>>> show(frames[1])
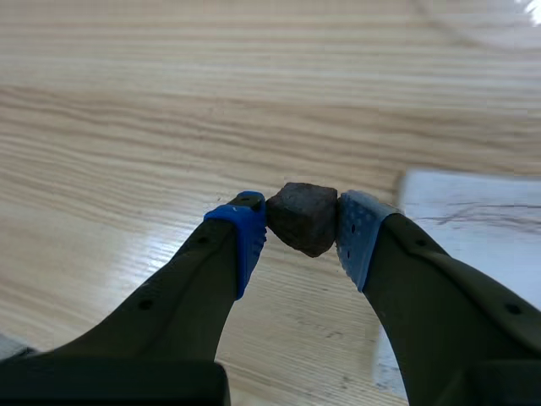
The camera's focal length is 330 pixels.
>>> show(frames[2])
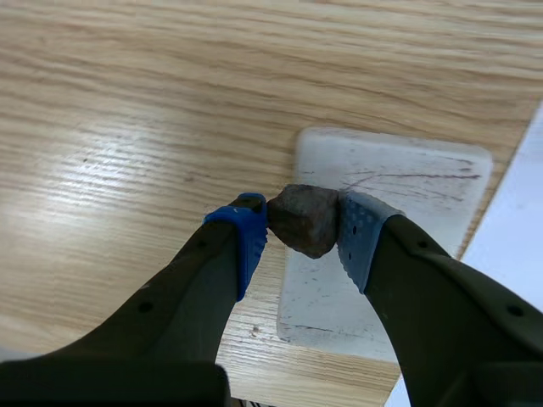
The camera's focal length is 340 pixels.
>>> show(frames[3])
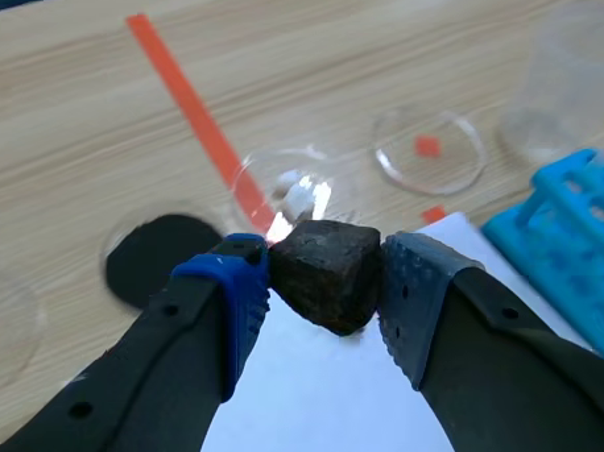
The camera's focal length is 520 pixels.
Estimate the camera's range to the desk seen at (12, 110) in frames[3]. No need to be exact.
The z-distance from the camera to the desk seen at (12, 110) in frames[3] is 419 millimetres.

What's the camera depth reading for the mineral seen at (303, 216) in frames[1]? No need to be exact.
In camera coordinates, the mineral seen at (303, 216) in frames[1] has a depth of 127 millimetres.

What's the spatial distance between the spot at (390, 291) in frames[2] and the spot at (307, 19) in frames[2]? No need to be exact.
A string stretched from the spot at (390, 291) in frames[2] to the spot at (307, 19) in frames[2] would measure 88 millimetres.

